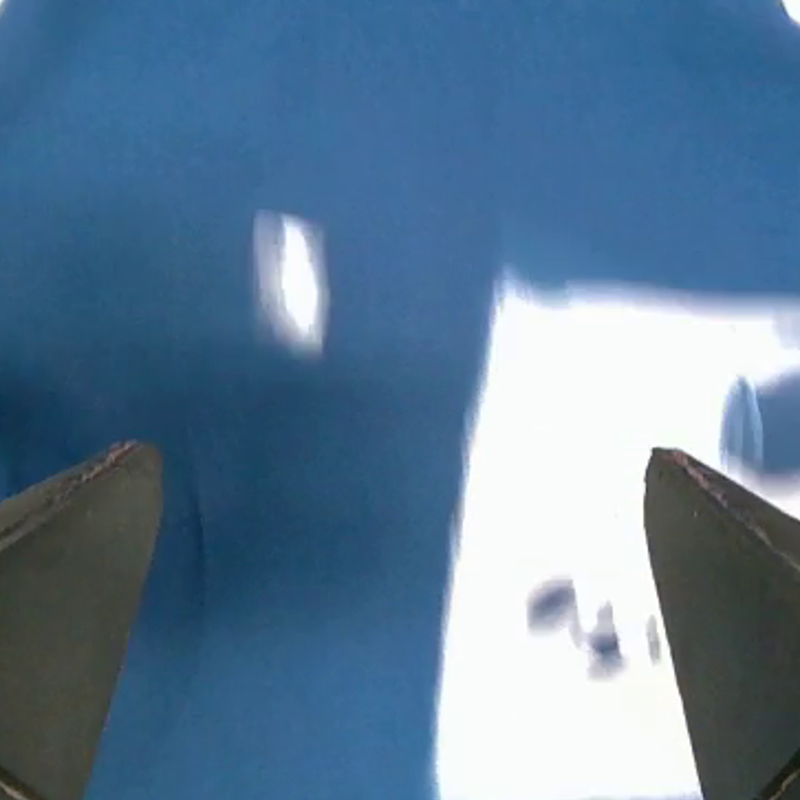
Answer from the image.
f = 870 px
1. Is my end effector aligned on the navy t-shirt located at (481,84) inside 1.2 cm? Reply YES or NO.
NO.
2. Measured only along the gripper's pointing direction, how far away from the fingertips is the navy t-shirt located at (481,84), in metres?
0.142 m.
